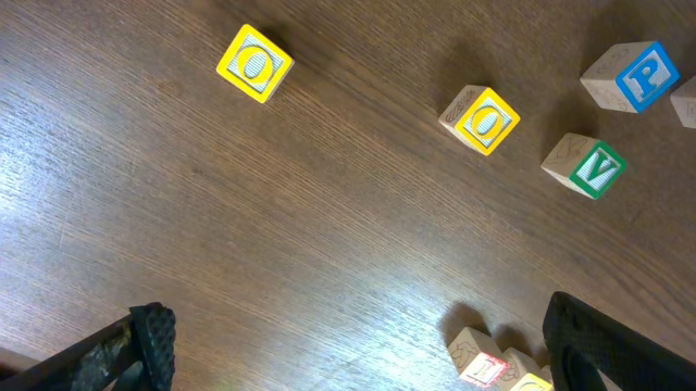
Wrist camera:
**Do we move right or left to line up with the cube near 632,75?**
right

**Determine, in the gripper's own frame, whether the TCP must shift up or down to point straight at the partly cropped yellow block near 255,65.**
up

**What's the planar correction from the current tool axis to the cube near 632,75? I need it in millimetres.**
right 170 millimetres / up 45 millimetres

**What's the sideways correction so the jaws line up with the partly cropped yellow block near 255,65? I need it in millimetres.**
left 50 millimetres

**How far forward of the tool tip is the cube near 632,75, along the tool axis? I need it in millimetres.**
149 millimetres

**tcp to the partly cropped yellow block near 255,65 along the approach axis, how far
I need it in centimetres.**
13.0 centimetres

